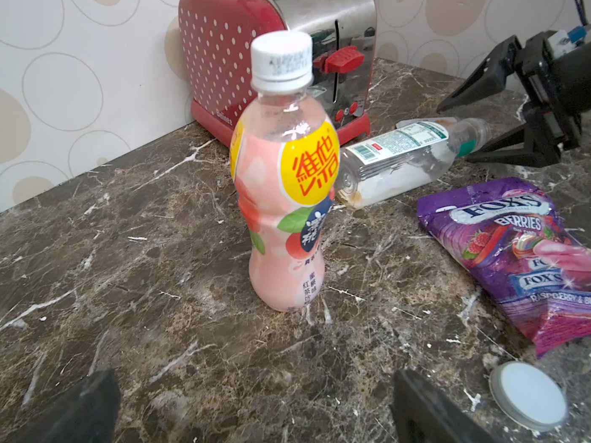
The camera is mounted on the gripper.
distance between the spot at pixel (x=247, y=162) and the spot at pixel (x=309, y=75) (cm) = 5.2
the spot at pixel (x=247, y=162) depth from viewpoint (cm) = 15.8
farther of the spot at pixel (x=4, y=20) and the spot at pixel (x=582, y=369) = spot at pixel (x=4, y=20)
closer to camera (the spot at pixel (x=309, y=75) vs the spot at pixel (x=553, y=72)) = spot at pixel (x=309, y=75)
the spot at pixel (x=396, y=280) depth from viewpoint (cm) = 29.8
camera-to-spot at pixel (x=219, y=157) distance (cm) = 43.4
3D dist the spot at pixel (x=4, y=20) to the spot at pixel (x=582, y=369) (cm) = 67.4
